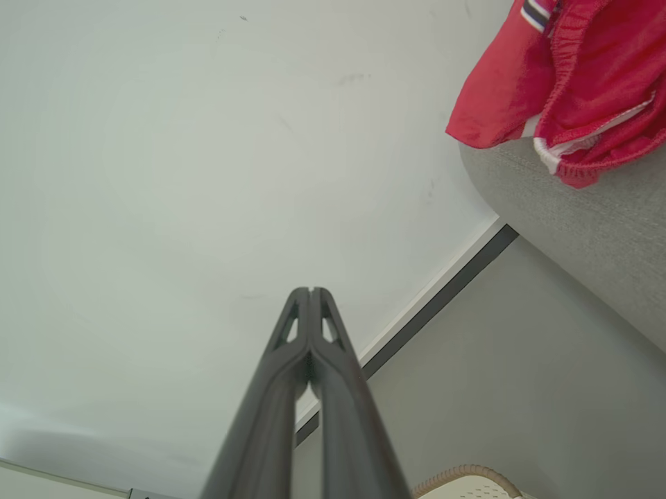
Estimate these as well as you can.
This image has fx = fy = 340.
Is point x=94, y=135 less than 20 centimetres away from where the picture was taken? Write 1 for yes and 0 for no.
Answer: 0
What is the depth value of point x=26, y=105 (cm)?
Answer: Around 47.1 centimetres.
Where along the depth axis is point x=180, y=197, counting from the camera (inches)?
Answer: Around 22.1 inches.
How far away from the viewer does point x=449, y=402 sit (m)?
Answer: Around 0.620 metres.
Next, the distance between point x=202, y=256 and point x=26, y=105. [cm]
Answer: Around 34.0 centimetres.
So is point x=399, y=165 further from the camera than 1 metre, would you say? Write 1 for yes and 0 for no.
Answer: 0
